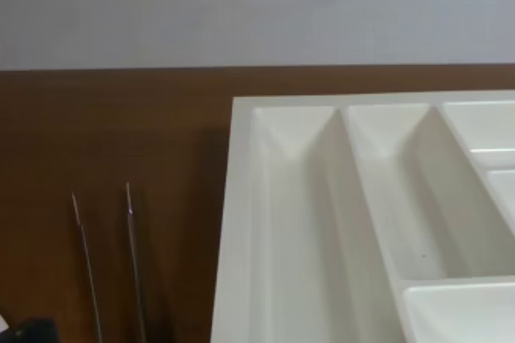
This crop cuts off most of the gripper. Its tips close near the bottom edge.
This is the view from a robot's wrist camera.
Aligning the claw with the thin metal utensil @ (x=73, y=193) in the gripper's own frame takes 18.3 cm to the left and 12.4 cm down.
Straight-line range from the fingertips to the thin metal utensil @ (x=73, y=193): 35.4 cm.
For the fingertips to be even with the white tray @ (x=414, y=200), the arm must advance 26.4 cm.
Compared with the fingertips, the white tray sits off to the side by 8.7 cm to the right.
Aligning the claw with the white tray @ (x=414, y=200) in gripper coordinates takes 8.7 cm to the right and 12.3 cm down.
